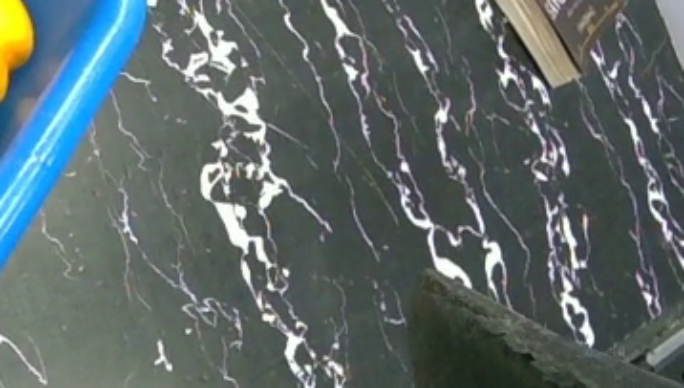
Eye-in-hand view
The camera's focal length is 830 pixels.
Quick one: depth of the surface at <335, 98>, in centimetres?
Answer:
It's roughly 51.4 centimetres from the lens.
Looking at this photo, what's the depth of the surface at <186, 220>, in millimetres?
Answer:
Roughly 424 millimetres from the viewpoint.
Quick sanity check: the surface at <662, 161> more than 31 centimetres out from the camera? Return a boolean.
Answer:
True
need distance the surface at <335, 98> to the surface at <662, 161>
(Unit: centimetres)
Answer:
Roughly 35.3 centimetres in a straight line.
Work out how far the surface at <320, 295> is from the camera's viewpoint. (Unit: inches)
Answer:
It's about 18.7 inches away.
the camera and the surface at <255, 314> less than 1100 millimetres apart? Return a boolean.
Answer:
True
